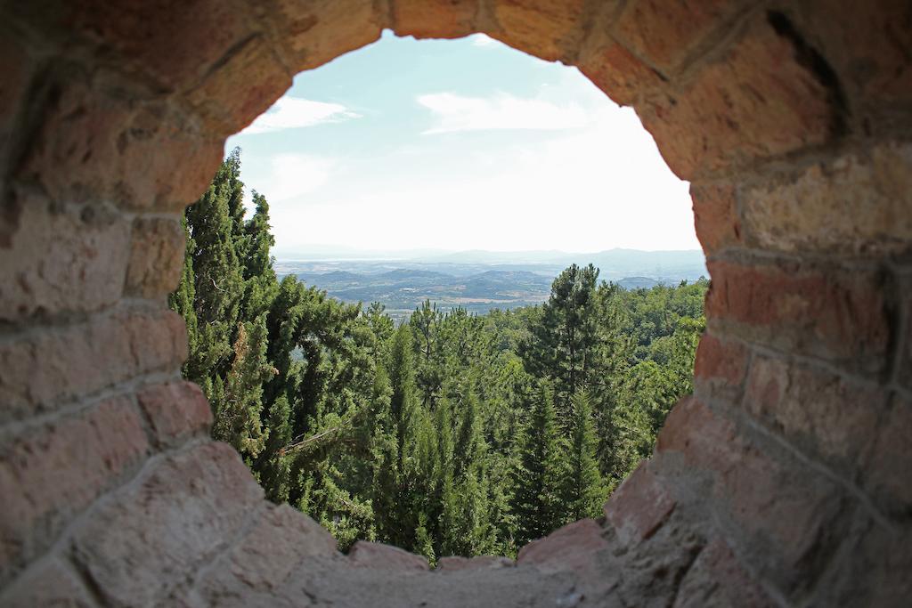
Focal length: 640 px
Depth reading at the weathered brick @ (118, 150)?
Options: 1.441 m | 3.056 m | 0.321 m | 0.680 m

0.680 m

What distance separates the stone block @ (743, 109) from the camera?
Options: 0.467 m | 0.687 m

0.687 m

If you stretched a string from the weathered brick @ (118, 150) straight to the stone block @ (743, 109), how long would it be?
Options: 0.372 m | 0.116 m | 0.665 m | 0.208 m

0.665 m

